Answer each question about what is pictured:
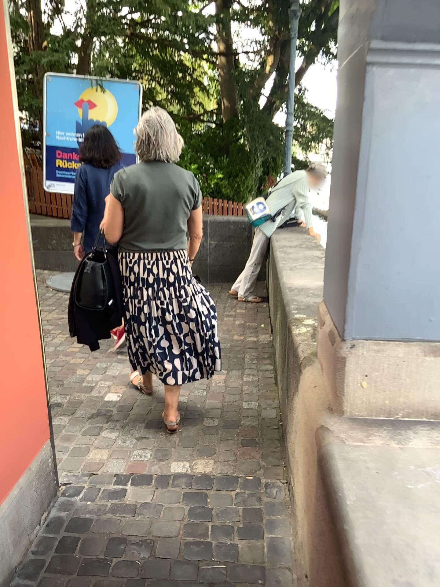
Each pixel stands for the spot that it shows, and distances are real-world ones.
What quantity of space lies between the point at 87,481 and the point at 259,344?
2.05 m

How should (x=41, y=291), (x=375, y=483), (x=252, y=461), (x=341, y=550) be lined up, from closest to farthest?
(x=341, y=550) < (x=375, y=483) < (x=252, y=461) < (x=41, y=291)

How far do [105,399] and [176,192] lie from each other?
1.36 m

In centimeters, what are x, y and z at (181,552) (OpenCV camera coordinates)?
(-14, 98, 180)

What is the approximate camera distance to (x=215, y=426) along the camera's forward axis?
2.69 m

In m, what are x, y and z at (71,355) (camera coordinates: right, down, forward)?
(-1.10, 0.51, 3.64)

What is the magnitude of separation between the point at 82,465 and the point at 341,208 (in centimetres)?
168

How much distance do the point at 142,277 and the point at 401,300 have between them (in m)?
1.45

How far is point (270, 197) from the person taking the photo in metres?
4.91

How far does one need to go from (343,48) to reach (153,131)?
1.17 m

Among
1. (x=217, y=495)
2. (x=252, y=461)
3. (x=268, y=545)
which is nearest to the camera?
(x=268, y=545)

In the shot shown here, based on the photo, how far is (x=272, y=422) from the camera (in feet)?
8.91

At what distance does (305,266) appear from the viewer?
3.44 meters

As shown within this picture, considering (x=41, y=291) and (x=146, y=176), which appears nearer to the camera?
(x=146, y=176)

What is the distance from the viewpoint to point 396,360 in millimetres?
1317

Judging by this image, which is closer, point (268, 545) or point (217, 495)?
point (268, 545)

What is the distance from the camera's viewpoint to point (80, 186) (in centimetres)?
356

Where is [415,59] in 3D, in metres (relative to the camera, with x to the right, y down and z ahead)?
(0.45, -0.53, 1.14)

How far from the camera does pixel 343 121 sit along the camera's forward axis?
4.90 feet

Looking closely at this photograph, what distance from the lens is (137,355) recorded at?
8.57ft

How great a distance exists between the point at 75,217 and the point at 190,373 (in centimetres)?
171

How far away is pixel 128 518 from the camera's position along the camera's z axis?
196cm

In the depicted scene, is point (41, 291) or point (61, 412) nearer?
point (61, 412)
